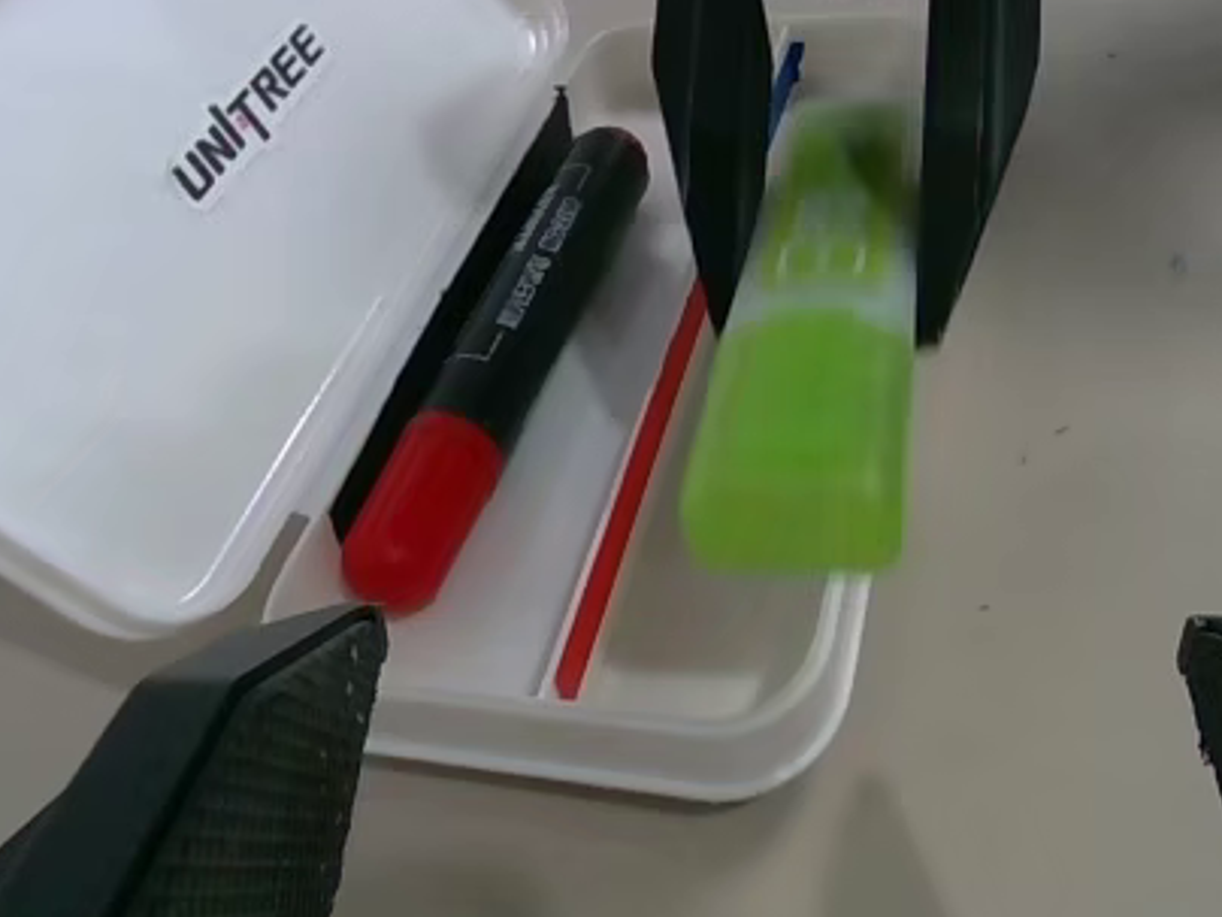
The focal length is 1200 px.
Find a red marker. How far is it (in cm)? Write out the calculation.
Location: (500, 367)
Edge pixels: (458, 345), (538, 393)
Apparent span = √((538 − 458)² + (393 − 345)²) = 93 px
Real span ≈ 1.6 cm
Distance = focal length × real span / apparent span = 1200 × 1.6 / 93 = 20.6 cm
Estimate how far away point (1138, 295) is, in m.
0.227
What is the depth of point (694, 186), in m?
0.176
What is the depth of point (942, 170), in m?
0.160
